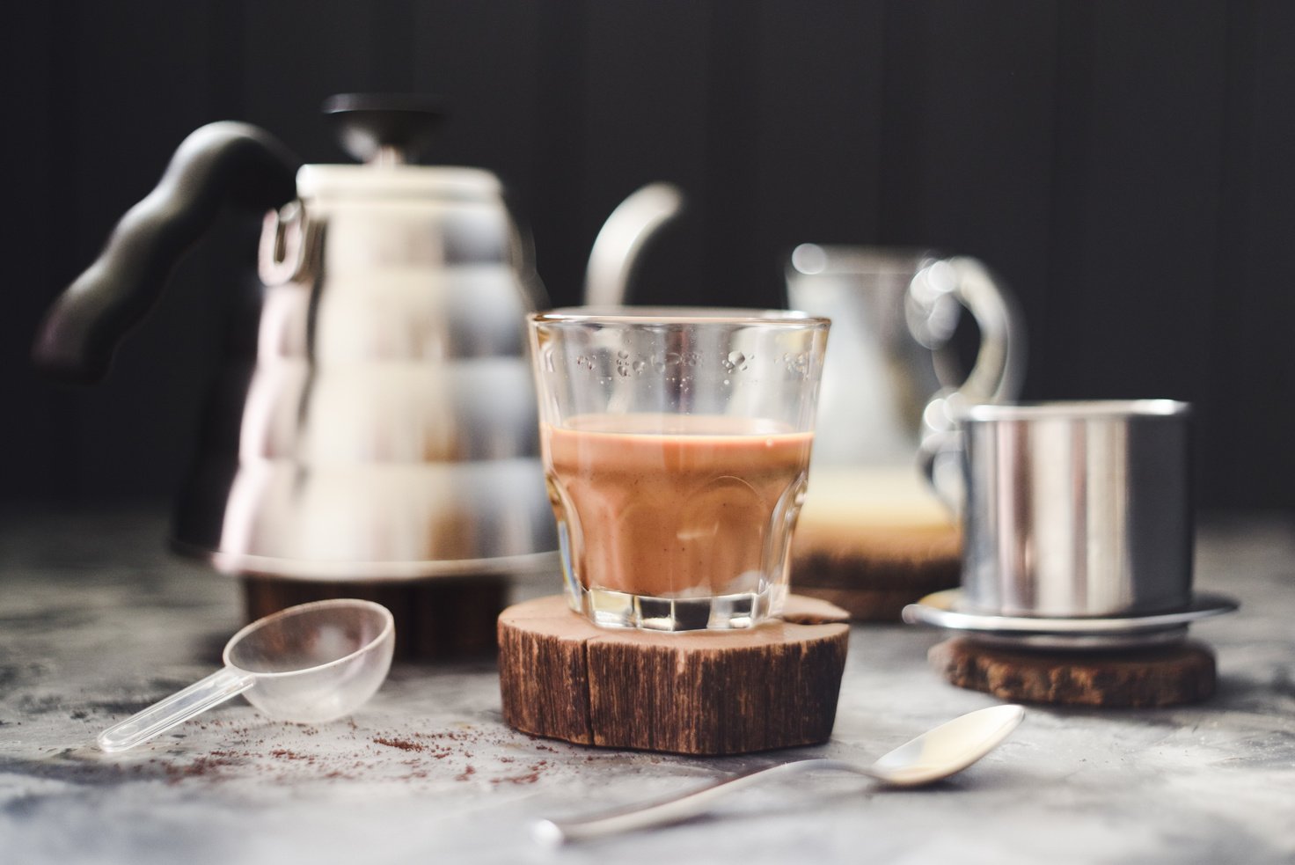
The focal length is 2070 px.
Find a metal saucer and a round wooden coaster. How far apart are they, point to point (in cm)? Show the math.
Metal saucer: pixel (1066, 628), depth ≈ 59.1 cm
Round wooden coaster: pixel (672, 681), depth ≈ 54.1 cm
Offset in the image plane ≈ 11.4 cm
Depth offset = 59.1 − 54.1 = 5.0 cm
Total distance = √(offset in the image plane² + depth offset²) = √(11.4² + 5.0²) = 12.4 cm
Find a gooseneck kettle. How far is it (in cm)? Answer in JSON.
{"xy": [346, 355], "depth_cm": 65.2}
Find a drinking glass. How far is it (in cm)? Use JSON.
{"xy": [675, 458], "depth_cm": 55.6}
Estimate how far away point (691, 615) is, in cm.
56.2
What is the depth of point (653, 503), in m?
0.560
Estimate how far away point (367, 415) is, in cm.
64.5
